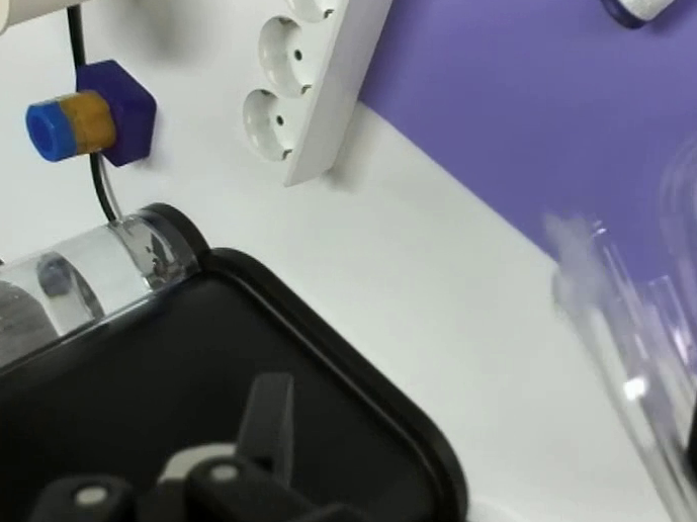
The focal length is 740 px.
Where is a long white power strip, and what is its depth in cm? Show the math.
Pixel: (318, 37)
Opposite edges: (259, 38), (364, 75)
Apparent span = sqrt((364 - 259)^2 + (75 - 38)^2) = 111 px
Real span: about 5.7 cm
Distance = focal length * real span / apparent span = 740 * 5.7 / 111 = 38.0 cm
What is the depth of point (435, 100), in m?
0.375
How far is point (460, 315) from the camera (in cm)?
43.1
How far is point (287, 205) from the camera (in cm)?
48.7
